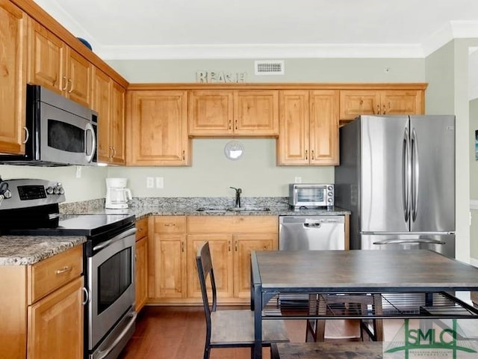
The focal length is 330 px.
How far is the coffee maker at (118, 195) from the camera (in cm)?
342.0
